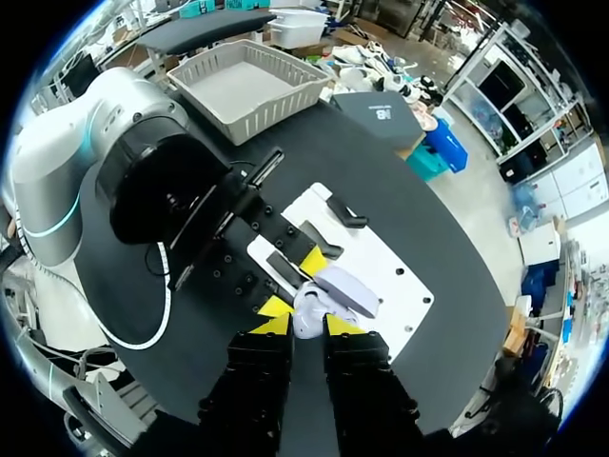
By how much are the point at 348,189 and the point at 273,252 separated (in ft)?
0.564

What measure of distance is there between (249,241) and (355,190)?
19.6 centimetres

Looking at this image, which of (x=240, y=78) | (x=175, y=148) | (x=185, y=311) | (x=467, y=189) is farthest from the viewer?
(x=467, y=189)

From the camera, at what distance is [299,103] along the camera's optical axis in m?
0.337

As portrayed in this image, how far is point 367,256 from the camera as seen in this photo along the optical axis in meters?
0.304

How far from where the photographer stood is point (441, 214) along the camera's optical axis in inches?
14.10

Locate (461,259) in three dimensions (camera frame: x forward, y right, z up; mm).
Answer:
(342, 329, -44)

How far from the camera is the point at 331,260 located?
293 millimetres

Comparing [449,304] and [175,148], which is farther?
[449,304]

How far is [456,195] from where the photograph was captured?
139.2 centimetres

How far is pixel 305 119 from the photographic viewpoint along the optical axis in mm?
365

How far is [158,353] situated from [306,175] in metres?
0.405

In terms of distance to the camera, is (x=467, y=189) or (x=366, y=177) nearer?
(x=366, y=177)

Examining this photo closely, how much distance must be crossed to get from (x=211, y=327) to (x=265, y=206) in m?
0.230

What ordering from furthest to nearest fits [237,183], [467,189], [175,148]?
[467,189] → [237,183] → [175,148]

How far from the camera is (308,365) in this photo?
0.262 m

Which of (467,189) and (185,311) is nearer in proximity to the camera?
(185,311)

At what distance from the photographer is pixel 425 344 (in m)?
0.291

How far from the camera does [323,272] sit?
0.118 m

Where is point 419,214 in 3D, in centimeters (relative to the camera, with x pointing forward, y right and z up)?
(34.8, 21.5, 4.7)

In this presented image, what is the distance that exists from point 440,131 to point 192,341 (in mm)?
1447

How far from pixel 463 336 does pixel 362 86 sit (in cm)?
92.9

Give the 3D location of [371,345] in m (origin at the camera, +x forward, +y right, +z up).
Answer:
(0.078, 0.028, -0.048)
